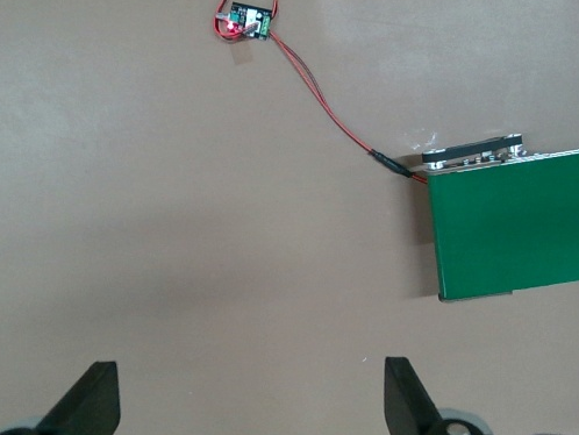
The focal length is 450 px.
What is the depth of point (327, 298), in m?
0.602
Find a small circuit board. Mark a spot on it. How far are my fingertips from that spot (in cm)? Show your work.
Where the fingertips would meet: at (254, 369), depth: about 16.4 cm
Small circuit board: at (247, 16), depth: about 52.9 cm
Forward = object depth - fingertip depth = 52.9 - 16.4 = 36.5 cm
Right of the fingertips: about -3.2 cm
Down from the fingertips: about -27.7 cm
Distance = sqrt(forward^2 + right^2 + down^2) = sqrt(36.5^2 + (-3.2)^2 + (-27.7)^2) = 45.9 cm
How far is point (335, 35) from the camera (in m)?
0.540
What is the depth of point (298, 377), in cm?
62.4
